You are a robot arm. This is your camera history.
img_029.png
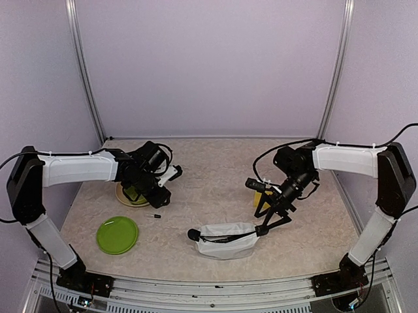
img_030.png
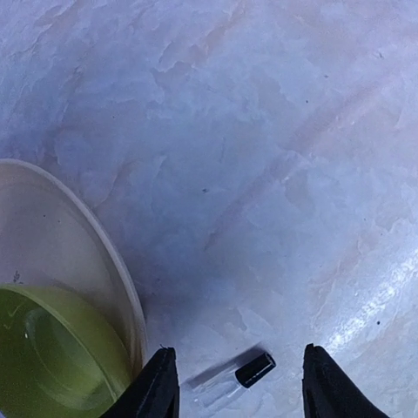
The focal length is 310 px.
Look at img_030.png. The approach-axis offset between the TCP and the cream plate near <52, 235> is 8.4 cm.
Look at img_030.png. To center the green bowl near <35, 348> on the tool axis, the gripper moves 13.6 cm left and 6.8 cm down.
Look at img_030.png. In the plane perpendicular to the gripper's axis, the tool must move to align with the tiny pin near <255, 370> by 1.0 cm right and 6.0 cm down.
